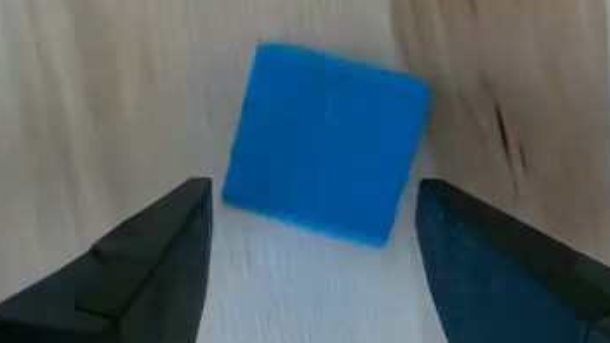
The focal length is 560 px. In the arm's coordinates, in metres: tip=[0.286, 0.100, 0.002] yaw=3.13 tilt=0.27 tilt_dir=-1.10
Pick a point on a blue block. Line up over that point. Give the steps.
Blue block: pixel (332, 110)
Spot straight below the gripper: (325, 206)
Error right in the picture ≈ 0.001 m
Error up in the picture ≈ 0.019 m
Picture right, in the arm's axes = (cos(yaw), sin(yaw)) = (cos(3.13), sin(3.13)) = (-1.000, 0.012)
Picture up, in the arm's axes = (-sin(yaw), cos(yaw)) = (-0.012, -1.000)
Move = error right × picture right + error up × picture up = 0.001 × (-1.000, 0.012) + 0.019 × (-0.012, -1.000) = (-0.001, -0.019) m
Goal = tip + move = (0.286, 0.100) + (-0.001, -0.019) = (0.285, 0.081) m
Distance to move = √((-0.001)² + (-0.019)²) = 0.019 m
Lined up before moving (within 0.02 m)? 0.019 < 0.02, so yes
